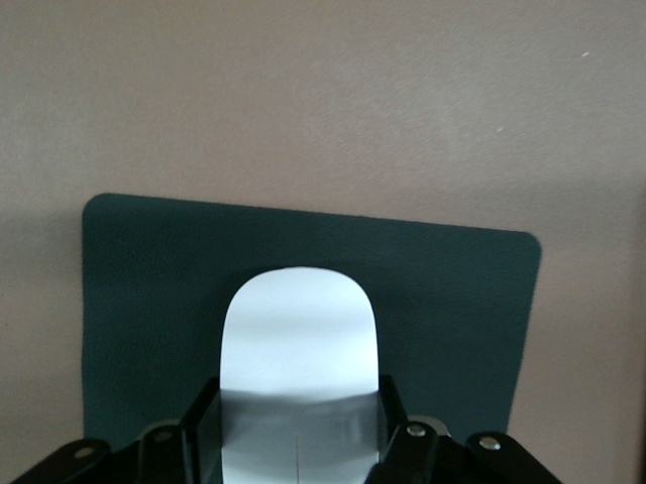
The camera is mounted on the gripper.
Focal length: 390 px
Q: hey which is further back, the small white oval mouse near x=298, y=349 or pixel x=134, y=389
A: pixel x=134, y=389
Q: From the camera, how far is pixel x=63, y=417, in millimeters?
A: 177 millimeters
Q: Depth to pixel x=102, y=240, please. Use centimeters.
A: 16.5 centimeters
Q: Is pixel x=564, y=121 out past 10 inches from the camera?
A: no
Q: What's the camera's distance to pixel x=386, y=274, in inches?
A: 7.1 inches
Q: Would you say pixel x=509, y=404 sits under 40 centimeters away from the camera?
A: yes
